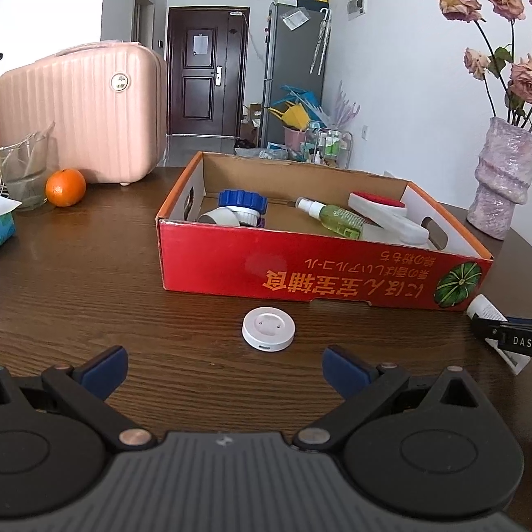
Give your best guess for how wide the white round disc is. I need it in inches. Leave out the unit. Answer: 1.6
Compare the depth of the pink case and the box; which is closer to the camera? Answer: box
Measure how far the pink case at (80, 110) and the white round disc at (268, 329) are from each other. I need it in inches. Leave out the unit. Answer: 16.7
